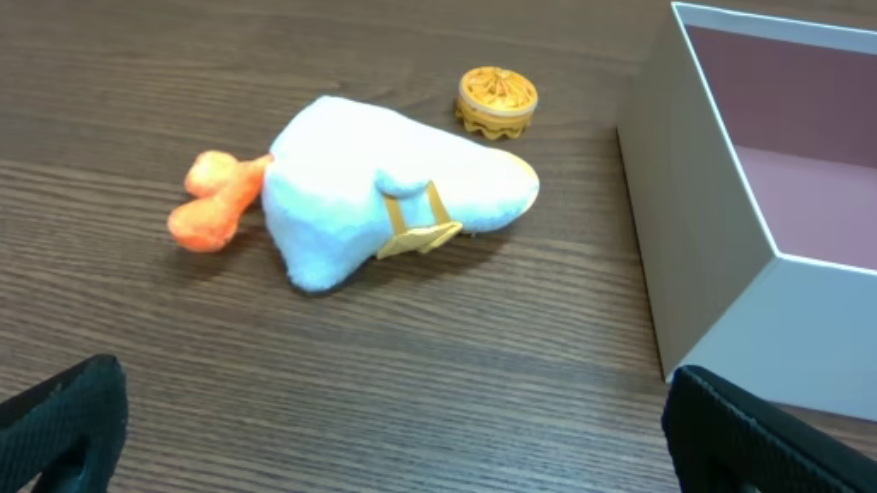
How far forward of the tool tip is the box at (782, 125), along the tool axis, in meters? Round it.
0.27 m.
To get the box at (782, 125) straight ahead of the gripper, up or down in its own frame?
Down.
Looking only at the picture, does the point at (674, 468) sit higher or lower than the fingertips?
Lower.
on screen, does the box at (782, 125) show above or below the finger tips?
Above.
